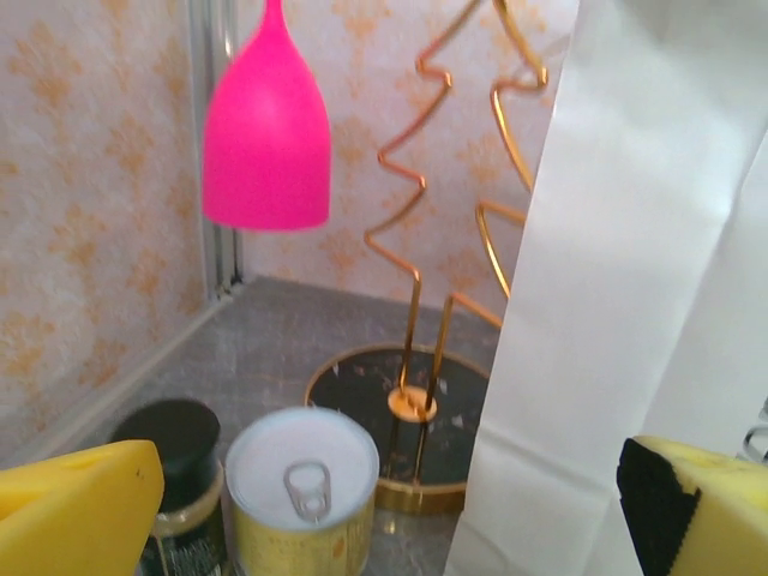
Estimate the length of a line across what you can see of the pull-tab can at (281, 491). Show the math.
True span ≈ 6.6 cm
Edge pixels: (229, 491), (375, 491)
Span in the image = 375 - 229 = 146 px
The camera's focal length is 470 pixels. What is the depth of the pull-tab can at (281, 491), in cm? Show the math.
Distance from the camera = focal length × true span / span in the image = 470 × 6.6 / 146 = 21.2 cm
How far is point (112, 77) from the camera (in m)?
0.377
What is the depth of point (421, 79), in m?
0.466
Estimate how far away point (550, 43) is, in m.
0.430
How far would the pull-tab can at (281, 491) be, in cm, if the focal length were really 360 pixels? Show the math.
Distance from the camera = focal length × true span / span in the image = 360 × 6.6 / 146 = 16.3 cm
